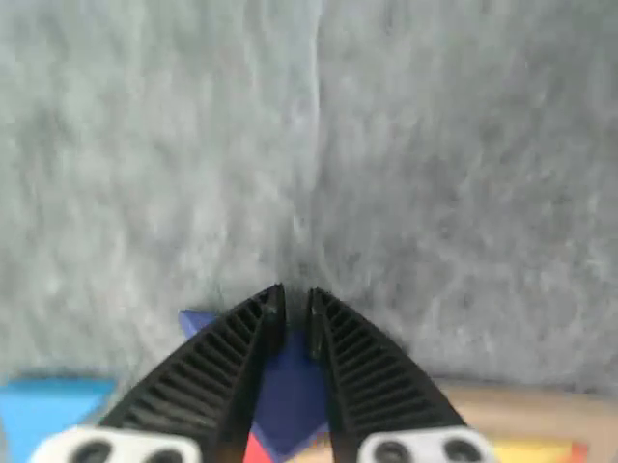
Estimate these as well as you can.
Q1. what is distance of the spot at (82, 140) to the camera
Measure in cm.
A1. 11.7 centimeters

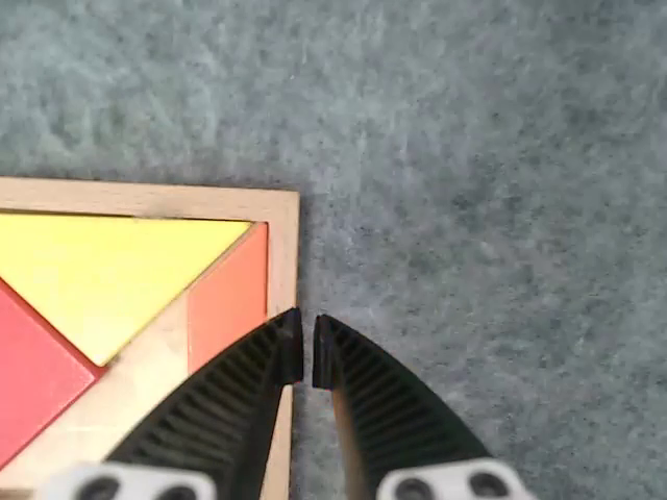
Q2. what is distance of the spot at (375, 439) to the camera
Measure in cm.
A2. 8.6 centimeters

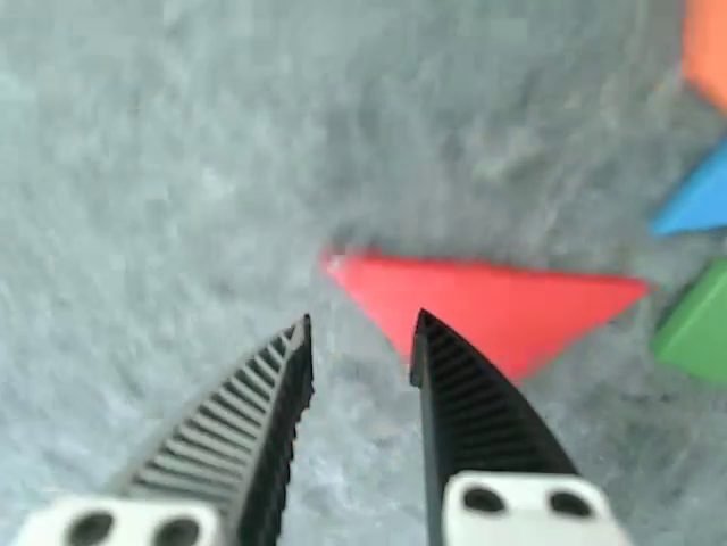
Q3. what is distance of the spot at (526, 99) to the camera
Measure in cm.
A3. 12.2 centimeters

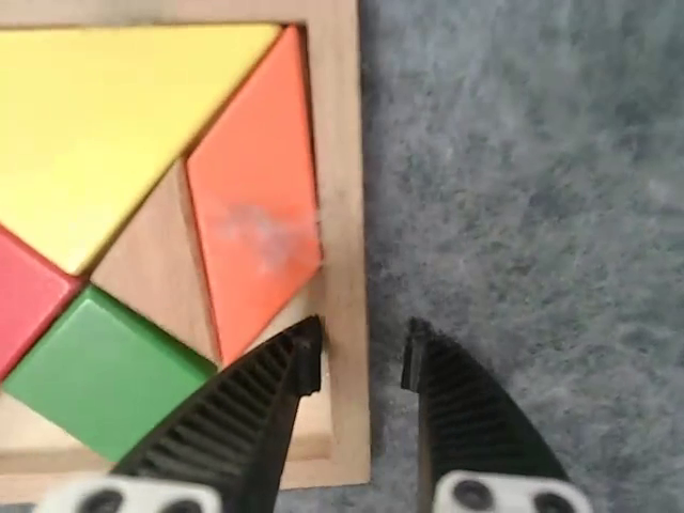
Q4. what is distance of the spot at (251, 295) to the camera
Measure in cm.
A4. 11.7 centimeters

